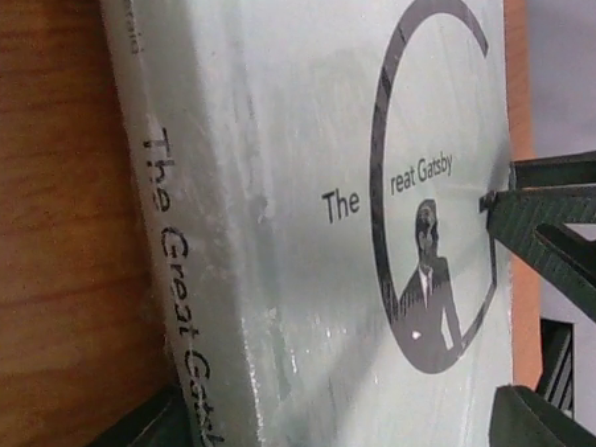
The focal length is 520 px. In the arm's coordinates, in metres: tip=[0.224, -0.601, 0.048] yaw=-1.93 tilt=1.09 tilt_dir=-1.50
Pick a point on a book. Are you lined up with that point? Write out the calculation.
Book: pixel (307, 60)
Going straight down, the gripper lands at: (309, 408)
Offset right in the image ~ 0.001 m
Offset up in the image ~ 0.066 m
Image right, in the arm's axes = (cos(yaw), sin(yaw)) = (cos(-1.93), sin(-1.93)) = (-0.352, -0.936)
Image up, in the arm's axes = (-sin(yaw), cos(yaw)) = (0.936, -0.352)
Move = offset right * image right + offset up * image up = 0.001 * (-0.352, -0.936) + 0.066 * (0.936, -0.352) = (0.061, -0.024) m
Goal = tip + move = (0.224, -0.601) + (0.061, -0.024) = (0.285, -0.625) m
Length of the move = sqrt(0.061**2 + (-0.024)**2) = 0.066 m
Lined up (within 0.02 m)? 0.066 >= 0.02, so no
